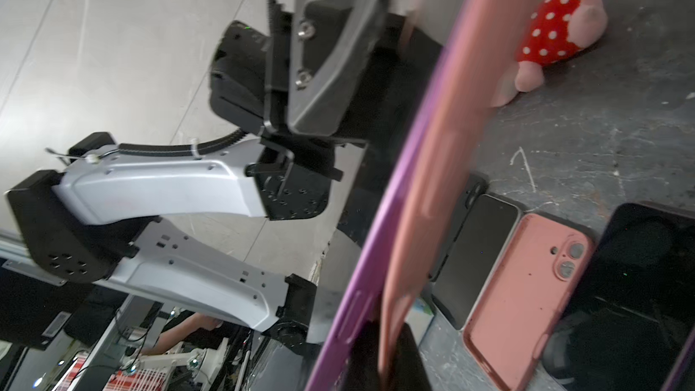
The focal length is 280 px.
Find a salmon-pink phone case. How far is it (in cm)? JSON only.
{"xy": [525, 296], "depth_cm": 27.4}
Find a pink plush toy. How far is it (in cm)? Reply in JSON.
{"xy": [569, 19], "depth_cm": 31.7}
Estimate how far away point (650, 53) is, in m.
0.278
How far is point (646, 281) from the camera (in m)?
0.205
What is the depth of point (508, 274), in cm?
29.8
